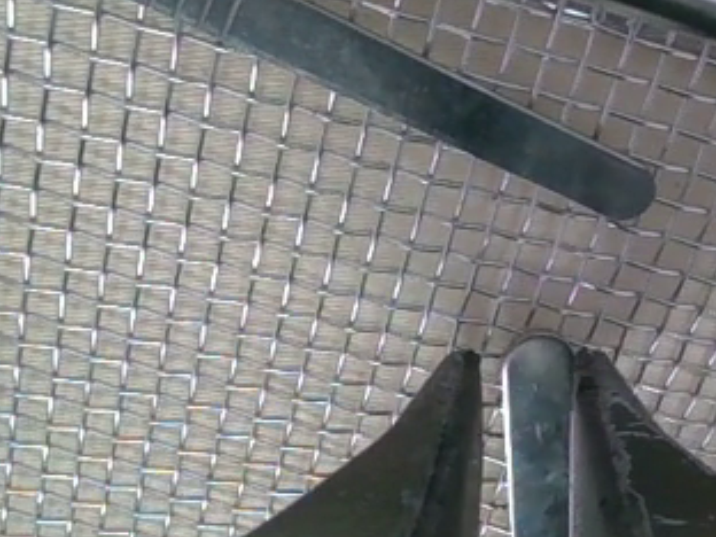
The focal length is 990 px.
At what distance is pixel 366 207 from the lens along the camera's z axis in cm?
16.1

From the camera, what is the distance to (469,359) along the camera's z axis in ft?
0.476

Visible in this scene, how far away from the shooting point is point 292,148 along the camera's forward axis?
0.157m

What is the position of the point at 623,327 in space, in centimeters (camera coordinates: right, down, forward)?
(4.6, 1.0, 16.6)

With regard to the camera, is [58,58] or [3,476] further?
[3,476]

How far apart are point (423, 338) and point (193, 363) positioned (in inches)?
1.56

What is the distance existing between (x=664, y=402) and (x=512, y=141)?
59 mm

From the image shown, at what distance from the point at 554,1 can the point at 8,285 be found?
0.099 m

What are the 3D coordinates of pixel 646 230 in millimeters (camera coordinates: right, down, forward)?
(47, -6, 157)

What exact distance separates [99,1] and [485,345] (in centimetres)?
8.1

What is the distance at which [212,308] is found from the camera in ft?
0.566

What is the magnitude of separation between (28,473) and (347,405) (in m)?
0.059

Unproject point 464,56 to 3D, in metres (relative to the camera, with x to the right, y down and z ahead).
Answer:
(0.016, -0.032, 0.148)

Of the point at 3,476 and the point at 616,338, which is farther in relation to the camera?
the point at 3,476

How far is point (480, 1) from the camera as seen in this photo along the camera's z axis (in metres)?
0.144

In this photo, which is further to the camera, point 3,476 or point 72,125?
point 3,476

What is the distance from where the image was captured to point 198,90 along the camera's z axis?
15.4 cm

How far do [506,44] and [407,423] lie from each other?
6.2 centimetres

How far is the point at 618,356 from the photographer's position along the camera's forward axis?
169 mm

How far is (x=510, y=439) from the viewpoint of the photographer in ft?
0.543

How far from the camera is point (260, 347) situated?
0.175 metres
